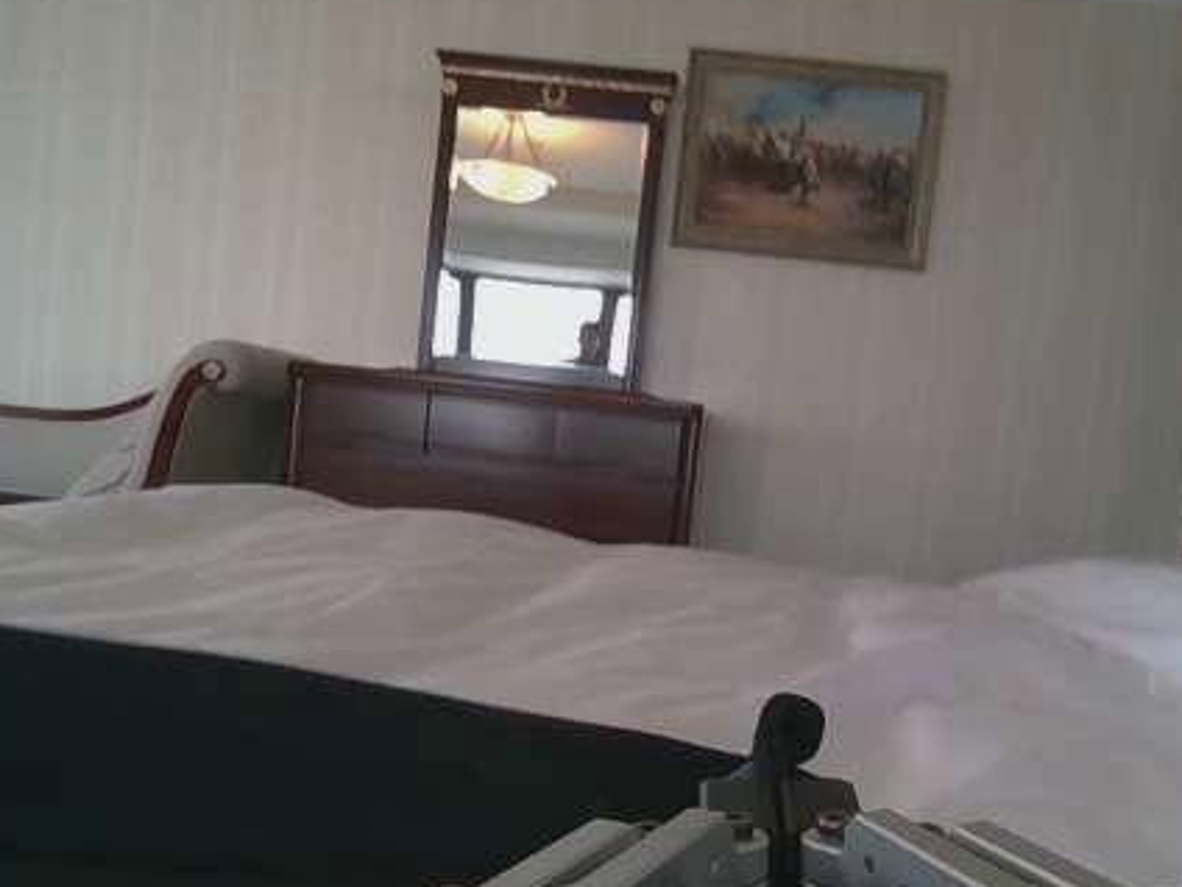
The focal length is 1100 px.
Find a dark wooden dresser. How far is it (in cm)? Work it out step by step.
Location: (597, 467)
Edges: (290, 434), (695, 475)
Size in the image = sqrt((695 - 290)^2 + (475 - 434)^2) = 407 px
True size ≈ 114.2 cm
Depth = focal length * true size / size in the image = 1100 * 114.2 / 407 = 308.6 cm
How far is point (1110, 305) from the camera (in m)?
3.458
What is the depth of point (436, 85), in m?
3.444
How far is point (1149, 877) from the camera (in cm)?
43.2
